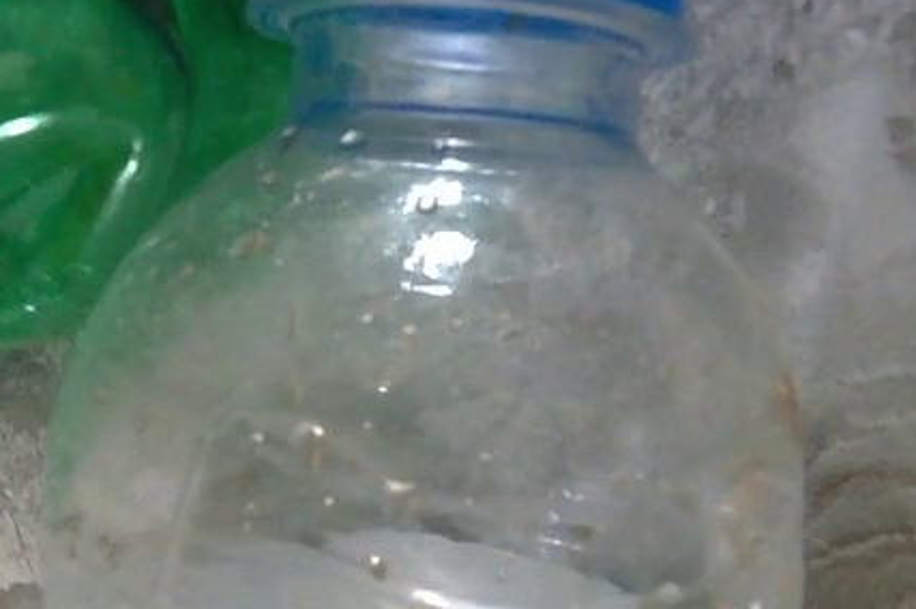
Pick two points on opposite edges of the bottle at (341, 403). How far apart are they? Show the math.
True span ≈ 6.4 cm
Opposite edges: (58, 403), (794, 403)
Span in the image = 794 - 58 = 736 px
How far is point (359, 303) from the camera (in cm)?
6.1
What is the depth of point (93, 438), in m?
0.069
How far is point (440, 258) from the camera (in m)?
0.061
